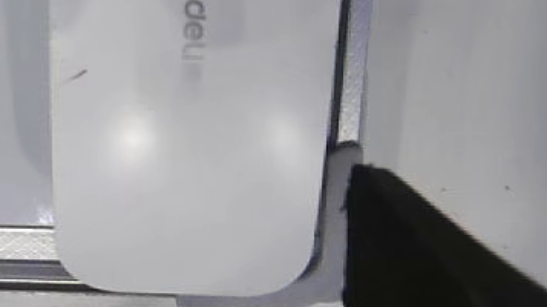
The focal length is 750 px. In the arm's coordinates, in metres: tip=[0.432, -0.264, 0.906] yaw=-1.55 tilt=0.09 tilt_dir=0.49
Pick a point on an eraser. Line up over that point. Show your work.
Eraser: pixel (198, 3)
Spot straight below the gripper: (161, 103)
Error right in the picture ≈ 0.007 m
Error up in the picture ≈ 0.023 m
Picture right, in the arm's axes = (cos(yaw), sin(yaw)) = (cos(-1.55), sin(-1.55)) = (0.021, -1.000)
Picture up, in the arm's axes = (-sin(yaw), cos(yaw)) = (1.000, 0.021)
Move = error right · picture right + error up · picture up = 0.007 · (0.021, -1.000) + 0.023 · (1.000, 0.021) = (0.023, -0.007) m
Target = tip + move = (0.432, -0.264) + (0.023, -0.007) = (0.455, -0.271) m
Length of the move = √(0.023² + (-0.007)²) = 0.024 m
Already lined up (within 0.02 m)? 0.024 ≥ 0.02, so no
